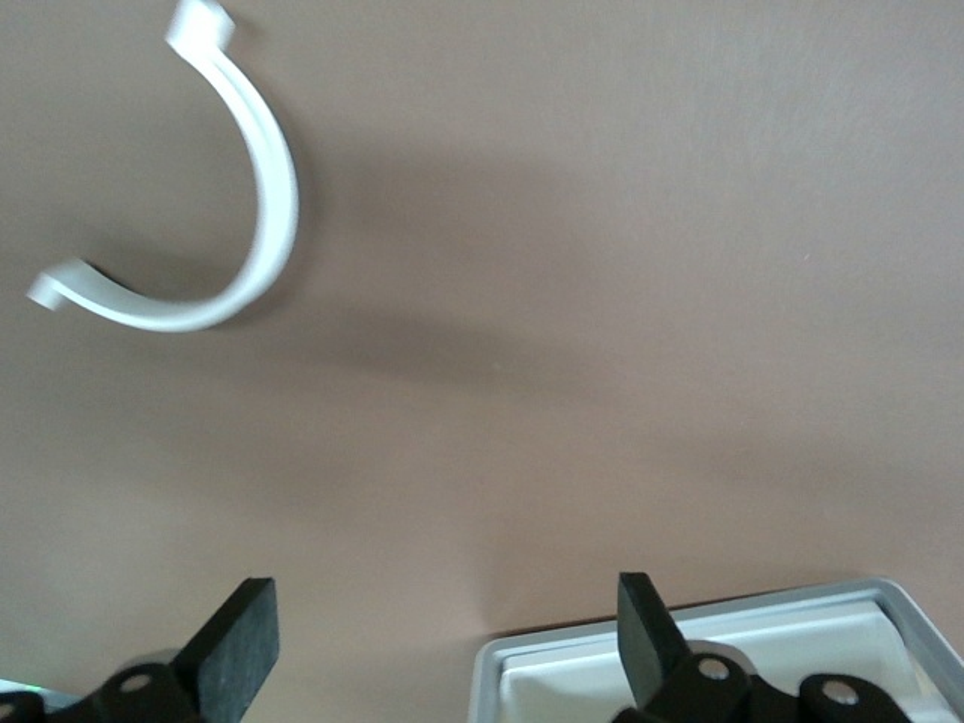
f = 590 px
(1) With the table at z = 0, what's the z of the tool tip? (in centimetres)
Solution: 18.6
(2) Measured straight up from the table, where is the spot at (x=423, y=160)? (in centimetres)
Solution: 0.0
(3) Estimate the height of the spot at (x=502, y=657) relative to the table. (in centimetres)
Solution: 1.8
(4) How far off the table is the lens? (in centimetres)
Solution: 30.9
